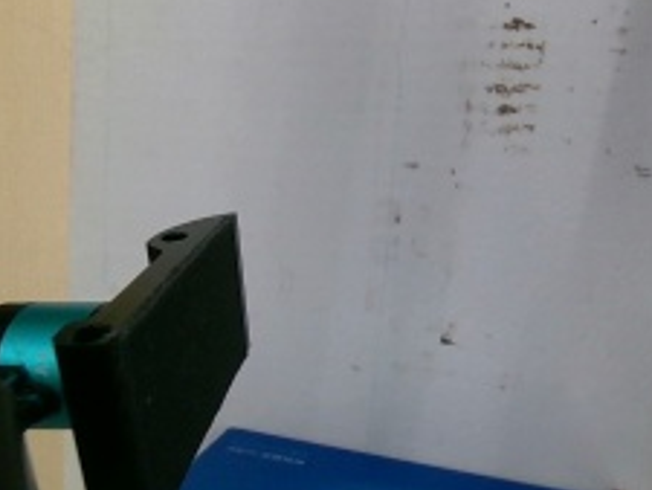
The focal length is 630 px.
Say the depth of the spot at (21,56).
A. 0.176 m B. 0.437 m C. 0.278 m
B

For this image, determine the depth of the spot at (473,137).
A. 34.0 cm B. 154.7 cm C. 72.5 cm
A

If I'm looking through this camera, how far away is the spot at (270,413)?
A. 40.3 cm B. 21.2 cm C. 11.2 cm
A

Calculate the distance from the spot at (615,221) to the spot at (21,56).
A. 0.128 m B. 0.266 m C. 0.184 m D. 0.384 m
D

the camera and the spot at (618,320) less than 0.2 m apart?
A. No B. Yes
A

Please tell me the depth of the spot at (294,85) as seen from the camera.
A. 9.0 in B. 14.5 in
B

